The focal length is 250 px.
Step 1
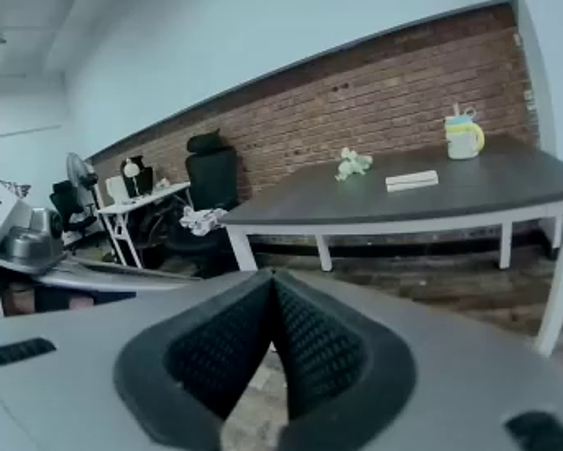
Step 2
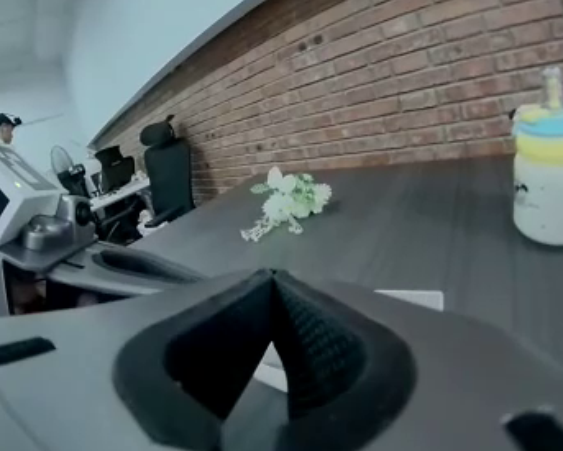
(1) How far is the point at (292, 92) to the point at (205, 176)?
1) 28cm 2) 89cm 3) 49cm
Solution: 2) 89cm
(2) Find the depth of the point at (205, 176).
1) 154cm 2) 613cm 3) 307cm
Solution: 1) 154cm
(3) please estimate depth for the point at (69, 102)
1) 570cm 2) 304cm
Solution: 2) 304cm
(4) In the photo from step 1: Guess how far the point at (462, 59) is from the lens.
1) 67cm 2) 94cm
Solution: 2) 94cm
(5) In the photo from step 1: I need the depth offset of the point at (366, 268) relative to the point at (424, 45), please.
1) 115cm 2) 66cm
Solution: 2) 66cm
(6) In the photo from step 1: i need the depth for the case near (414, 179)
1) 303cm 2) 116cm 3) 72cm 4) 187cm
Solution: 3) 72cm
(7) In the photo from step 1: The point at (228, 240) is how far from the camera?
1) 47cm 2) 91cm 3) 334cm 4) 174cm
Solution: 4) 174cm
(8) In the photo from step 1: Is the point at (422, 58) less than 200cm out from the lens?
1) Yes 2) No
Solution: 1) Yes
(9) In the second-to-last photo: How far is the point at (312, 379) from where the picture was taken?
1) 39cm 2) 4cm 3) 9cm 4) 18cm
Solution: 3) 9cm
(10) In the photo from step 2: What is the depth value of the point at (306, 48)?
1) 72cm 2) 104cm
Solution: 1) 72cm
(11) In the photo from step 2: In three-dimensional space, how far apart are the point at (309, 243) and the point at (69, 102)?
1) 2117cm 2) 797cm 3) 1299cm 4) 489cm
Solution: 4) 489cm
